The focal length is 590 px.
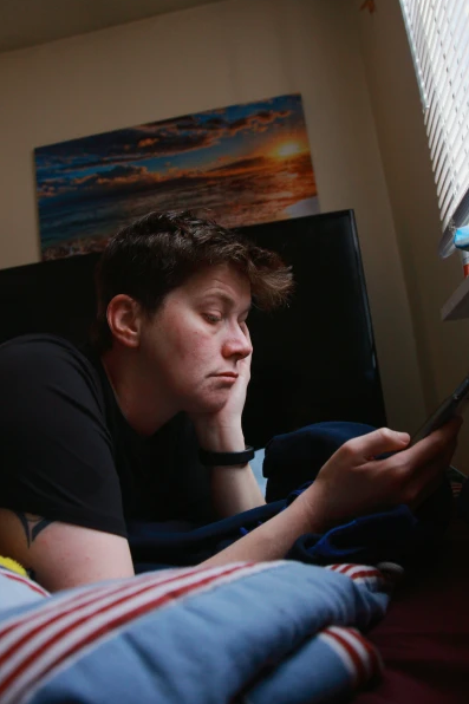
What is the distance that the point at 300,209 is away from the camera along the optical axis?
87.5 inches

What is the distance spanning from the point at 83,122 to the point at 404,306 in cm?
151

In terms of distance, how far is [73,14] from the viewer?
2.39m

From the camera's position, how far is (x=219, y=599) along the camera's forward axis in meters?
0.32

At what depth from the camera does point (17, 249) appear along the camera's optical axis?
241cm

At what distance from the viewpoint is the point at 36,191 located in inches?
95.9

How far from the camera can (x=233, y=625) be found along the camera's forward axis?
30cm

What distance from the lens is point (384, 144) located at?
2.13m

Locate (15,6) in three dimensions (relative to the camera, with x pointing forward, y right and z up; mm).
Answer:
(2284, -847, 1339)

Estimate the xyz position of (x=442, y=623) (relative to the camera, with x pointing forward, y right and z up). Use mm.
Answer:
(447, 156, -204)

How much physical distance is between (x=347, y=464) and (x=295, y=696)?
374mm

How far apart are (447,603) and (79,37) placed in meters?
2.68

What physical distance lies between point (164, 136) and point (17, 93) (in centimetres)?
72

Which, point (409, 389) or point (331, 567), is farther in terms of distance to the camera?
point (409, 389)

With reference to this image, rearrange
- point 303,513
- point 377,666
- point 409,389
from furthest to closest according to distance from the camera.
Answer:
1. point 409,389
2. point 303,513
3. point 377,666

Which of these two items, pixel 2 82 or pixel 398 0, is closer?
pixel 398 0

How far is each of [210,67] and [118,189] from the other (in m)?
0.62

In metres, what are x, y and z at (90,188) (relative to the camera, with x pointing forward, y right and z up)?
(2.38, -0.58, 0.66)

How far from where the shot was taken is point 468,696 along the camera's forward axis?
32 centimetres

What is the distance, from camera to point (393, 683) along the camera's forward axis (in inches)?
13.8

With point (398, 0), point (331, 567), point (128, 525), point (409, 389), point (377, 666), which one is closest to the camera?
point (377, 666)

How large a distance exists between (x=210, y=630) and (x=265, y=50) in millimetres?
2472

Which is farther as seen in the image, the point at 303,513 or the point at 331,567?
the point at 303,513
